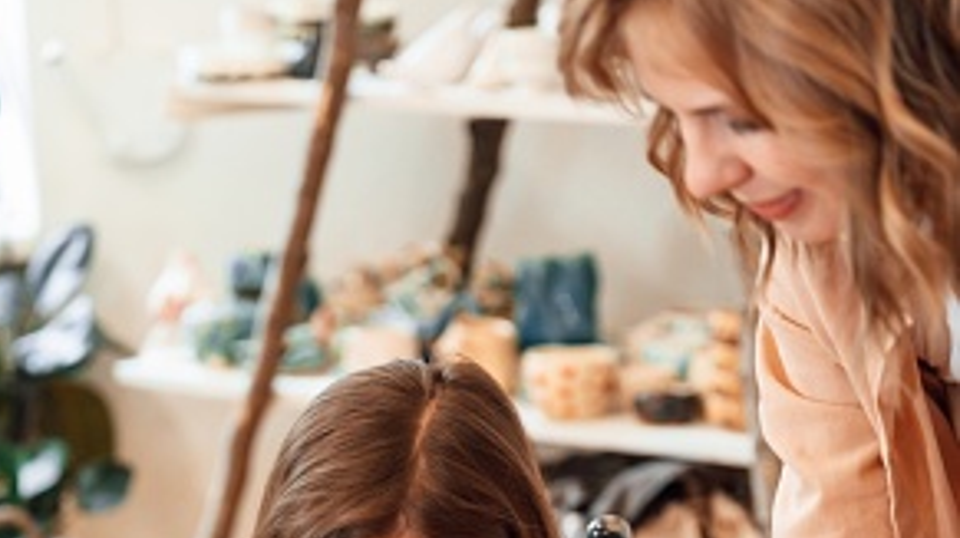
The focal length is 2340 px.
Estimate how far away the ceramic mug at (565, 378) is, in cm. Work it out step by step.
Opposite edges: (520, 383), (621, 383)
True size ≈ 14.7 cm
Size in pixels = 621 - 520 = 101 px
Depth = focal length · true size / size in pixels = 2340 · 14.7 / 101 = 340.6 cm
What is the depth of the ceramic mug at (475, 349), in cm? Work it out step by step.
Opposite edges: (433, 353), (518, 353)
True size ≈ 12.8 cm
Size in pixels = 518 - 433 = 85 px
Depth = focal length · true size / size in pixels = 2340 · 12.8 / 85 = 352.4 cm
